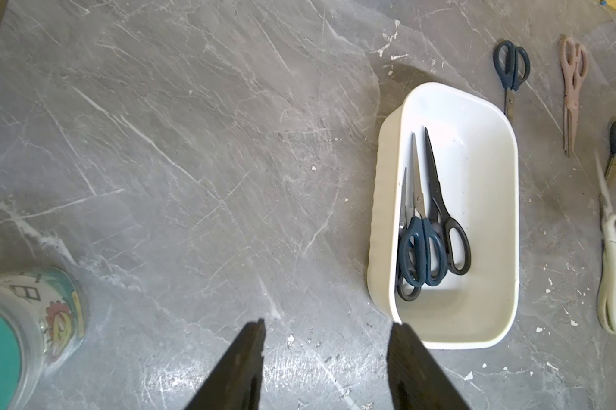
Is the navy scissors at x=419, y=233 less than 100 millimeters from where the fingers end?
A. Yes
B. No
B
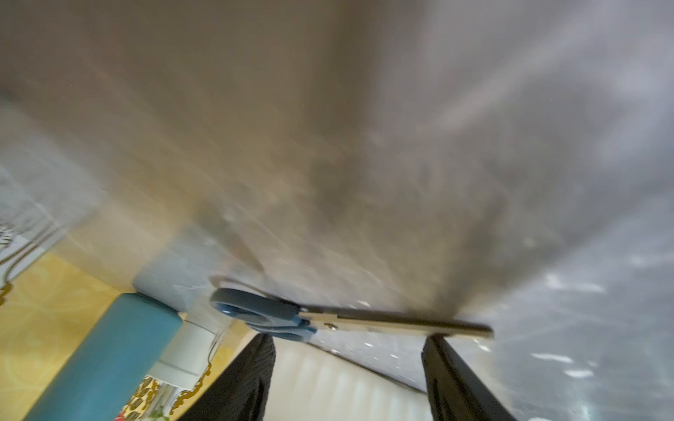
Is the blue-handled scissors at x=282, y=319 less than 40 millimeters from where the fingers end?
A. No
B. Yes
A
